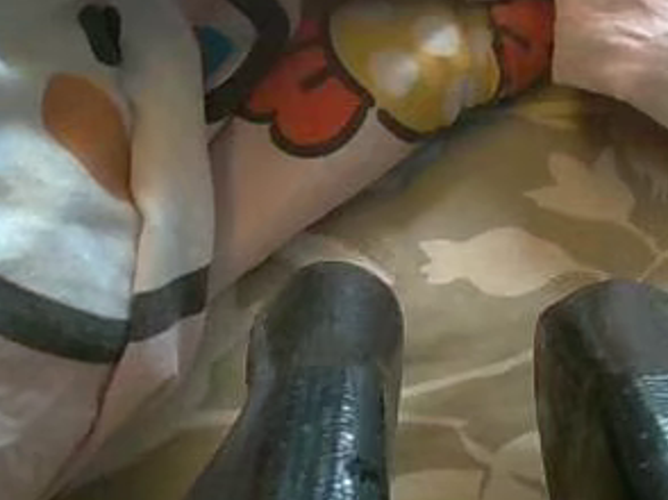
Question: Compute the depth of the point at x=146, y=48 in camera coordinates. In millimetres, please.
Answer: 238

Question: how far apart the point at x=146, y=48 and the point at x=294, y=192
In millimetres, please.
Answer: 53

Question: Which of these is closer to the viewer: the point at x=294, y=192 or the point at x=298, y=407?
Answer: point at x=298, y=407

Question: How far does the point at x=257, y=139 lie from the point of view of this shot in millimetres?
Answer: 256

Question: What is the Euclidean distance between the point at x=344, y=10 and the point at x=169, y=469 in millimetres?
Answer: 140

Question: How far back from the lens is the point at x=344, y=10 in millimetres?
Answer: 272

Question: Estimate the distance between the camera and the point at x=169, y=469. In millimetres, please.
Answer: 240

